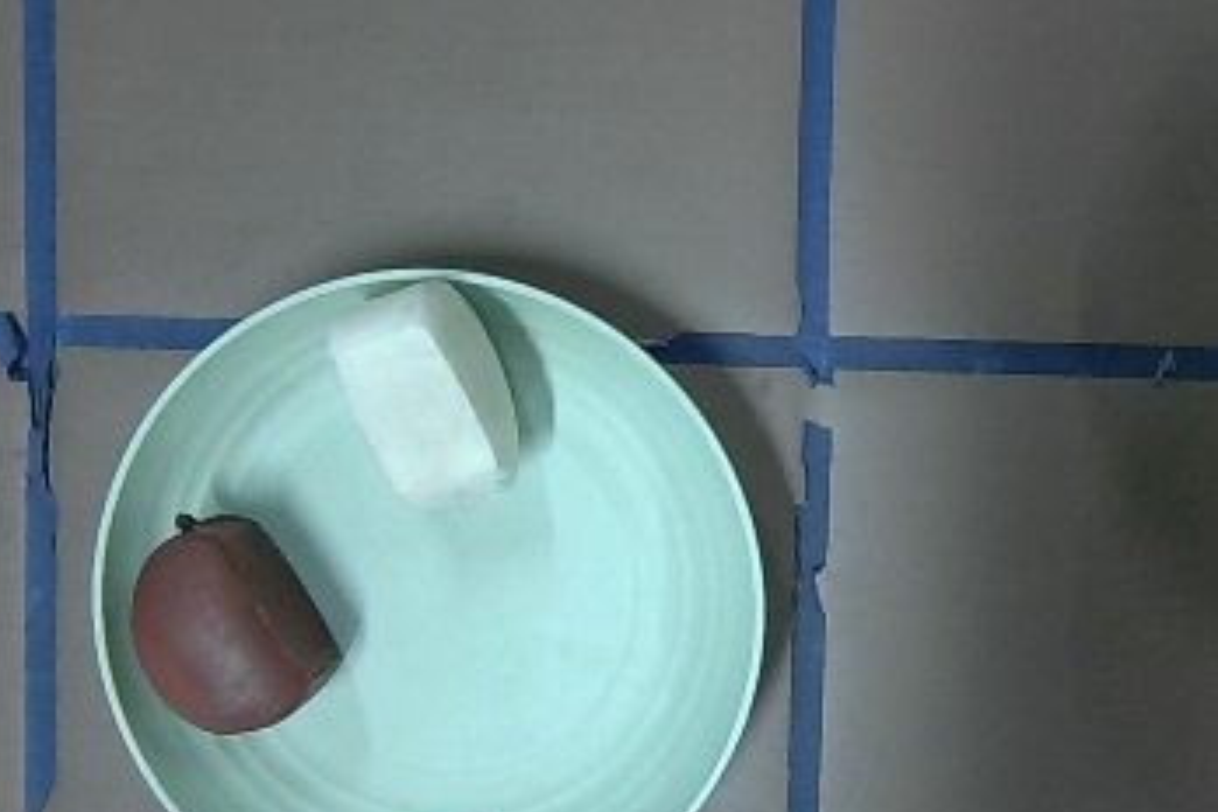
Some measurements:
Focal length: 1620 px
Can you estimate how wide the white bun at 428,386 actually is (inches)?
roughly 1.8 inches
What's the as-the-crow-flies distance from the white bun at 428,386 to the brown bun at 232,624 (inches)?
roughly 3.5 inches
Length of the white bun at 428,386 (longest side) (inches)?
roughly 2.5 inches
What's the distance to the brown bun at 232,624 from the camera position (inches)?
roughly 18.5 inches
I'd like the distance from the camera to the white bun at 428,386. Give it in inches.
roughly 18.4 inches
